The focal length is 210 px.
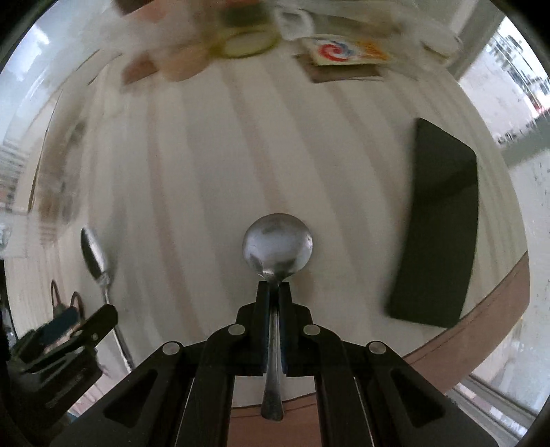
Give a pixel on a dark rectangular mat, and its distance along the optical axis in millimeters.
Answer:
(440, 224), 117 millimeters

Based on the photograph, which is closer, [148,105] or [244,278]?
[244,278]

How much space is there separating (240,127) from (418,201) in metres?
0.140

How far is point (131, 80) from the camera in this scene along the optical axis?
0.163 m

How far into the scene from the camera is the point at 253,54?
0.155 metres

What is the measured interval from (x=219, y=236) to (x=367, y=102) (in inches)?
6.24

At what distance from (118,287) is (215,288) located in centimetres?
9.6

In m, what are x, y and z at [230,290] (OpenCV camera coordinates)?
(-0.029, 0.037, 0.133)

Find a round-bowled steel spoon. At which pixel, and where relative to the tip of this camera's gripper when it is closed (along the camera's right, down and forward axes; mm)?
(277, 249), offset (1, -27, -4)

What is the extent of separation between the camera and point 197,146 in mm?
147

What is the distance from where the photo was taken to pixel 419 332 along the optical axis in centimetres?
11.6

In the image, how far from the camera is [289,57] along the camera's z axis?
0.496 ft

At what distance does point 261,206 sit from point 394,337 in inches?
5.11

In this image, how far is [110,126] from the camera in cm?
16.2

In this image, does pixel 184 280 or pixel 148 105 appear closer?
pixel 184 280

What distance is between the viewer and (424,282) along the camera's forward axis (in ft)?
0.375

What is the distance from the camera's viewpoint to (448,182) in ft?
0.388

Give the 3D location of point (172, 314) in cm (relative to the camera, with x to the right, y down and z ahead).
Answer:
(-7.5, 5.9, 13.5)
